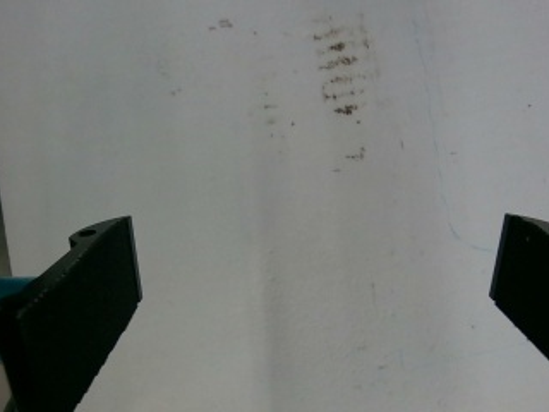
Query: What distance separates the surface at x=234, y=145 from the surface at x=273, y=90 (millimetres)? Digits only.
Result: 48
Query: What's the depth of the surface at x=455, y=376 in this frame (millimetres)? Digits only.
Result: 270
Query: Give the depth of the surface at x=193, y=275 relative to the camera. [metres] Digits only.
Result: 0.254
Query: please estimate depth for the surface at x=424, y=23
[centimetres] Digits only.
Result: 27.2
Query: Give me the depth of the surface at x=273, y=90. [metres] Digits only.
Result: 0.261
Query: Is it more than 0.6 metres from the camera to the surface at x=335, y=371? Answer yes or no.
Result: No
